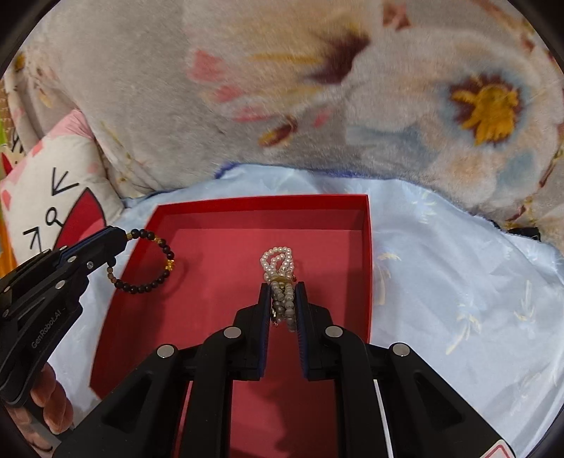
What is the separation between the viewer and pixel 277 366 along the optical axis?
155 millimetres

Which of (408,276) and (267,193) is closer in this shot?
(408,276)

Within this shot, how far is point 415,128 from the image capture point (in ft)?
0.45

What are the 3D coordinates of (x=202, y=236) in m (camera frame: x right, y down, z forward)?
(-0.097, -0.001, 0.249)

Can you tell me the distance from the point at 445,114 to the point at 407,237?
11.2 cm

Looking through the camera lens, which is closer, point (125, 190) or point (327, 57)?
point (327, 57)

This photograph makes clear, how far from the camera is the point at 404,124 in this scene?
0.460 ft

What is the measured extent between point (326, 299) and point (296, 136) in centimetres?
15.4

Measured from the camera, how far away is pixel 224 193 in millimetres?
258

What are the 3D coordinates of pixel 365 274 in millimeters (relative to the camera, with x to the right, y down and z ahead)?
(64, 29, 162)

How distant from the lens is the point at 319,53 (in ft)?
0.37

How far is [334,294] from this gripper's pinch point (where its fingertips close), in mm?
66

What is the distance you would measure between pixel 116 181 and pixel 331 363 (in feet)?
1.84

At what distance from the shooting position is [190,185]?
325mm

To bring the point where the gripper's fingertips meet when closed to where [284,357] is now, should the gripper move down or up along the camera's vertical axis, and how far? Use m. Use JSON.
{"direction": "down", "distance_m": 0.061}

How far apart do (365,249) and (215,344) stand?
0.445 ft

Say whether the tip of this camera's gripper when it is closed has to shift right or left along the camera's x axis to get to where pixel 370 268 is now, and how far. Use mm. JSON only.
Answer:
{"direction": "right", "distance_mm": 57}

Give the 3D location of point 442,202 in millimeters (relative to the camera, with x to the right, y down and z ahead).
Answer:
(152, -33, 167)

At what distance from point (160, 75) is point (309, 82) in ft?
0.52

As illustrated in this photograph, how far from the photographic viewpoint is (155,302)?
8.34 inches

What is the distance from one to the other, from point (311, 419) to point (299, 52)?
0.28 meters

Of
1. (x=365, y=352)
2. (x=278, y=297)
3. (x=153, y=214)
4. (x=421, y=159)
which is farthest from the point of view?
(x=153, y=214)

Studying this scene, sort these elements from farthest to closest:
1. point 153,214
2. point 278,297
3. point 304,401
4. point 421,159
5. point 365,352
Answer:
point 153,214 > point 421,159 > point 304,401 > point 278,297 > point 365,352

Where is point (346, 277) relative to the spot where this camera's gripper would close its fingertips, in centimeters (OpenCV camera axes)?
(5.4, -0.1, 5.5)

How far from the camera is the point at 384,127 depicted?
15.3 centimetres

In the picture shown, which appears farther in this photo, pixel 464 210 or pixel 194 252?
pixel 194 252

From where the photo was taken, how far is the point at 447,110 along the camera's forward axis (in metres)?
0.11
